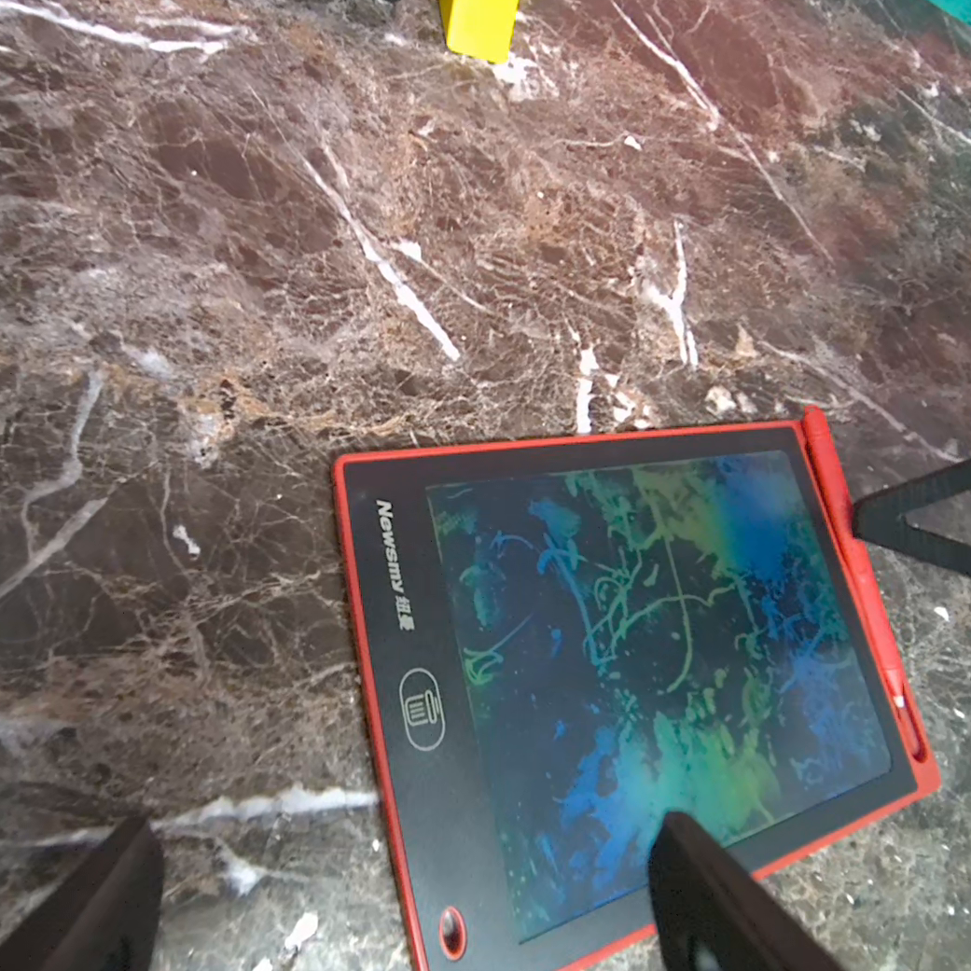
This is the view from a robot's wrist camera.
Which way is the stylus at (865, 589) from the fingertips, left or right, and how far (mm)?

Approximately 187 mm right.

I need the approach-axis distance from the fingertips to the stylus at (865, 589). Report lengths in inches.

About 6 in along the axis.

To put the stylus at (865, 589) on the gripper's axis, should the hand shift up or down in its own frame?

Go down.

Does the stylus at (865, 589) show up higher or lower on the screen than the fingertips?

The stylus at (865, 589) is higher in the image.

